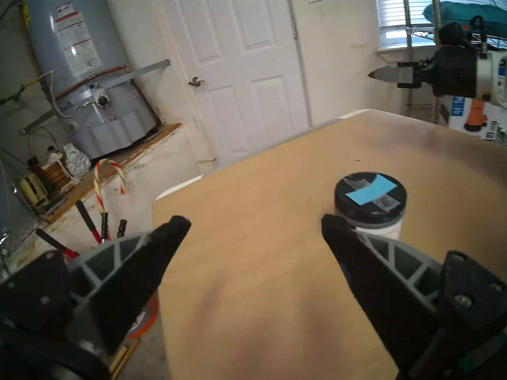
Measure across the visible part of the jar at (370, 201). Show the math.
Real size ~ 6.8 cm
Edges: (334, 193), (404, 210)
Size in the image = sqrt((404 - 334)**2 + (210 - 193)**2) = 72 px
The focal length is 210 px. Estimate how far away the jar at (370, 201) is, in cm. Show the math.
Distance from the camera = focal length * real size / size in the image = 210 * 6.8 / 72 = 19.8 cm
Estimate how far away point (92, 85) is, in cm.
112.5
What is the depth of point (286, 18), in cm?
106.3
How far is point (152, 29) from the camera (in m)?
1.332
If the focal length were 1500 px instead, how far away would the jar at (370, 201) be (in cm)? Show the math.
Distance from the camera = focal length * real size / size in the image = 1500 * 6.8 / 72 = 141.7 cm
